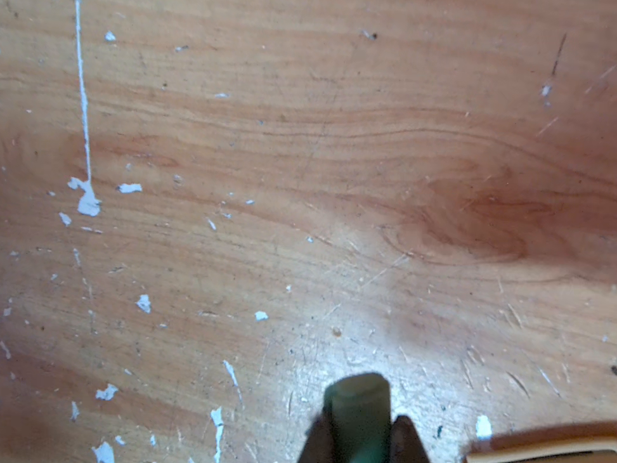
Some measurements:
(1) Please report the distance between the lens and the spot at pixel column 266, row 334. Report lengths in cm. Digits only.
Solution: 16.6
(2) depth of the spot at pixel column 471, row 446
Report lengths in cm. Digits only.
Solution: 14.7
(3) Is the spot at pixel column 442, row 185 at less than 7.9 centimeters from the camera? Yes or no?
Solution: No.
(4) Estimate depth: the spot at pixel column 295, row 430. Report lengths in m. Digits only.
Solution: 0.170
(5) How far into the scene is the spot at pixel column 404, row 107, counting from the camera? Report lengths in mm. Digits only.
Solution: 132
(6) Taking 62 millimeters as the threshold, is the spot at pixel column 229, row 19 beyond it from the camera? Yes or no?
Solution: Yes.
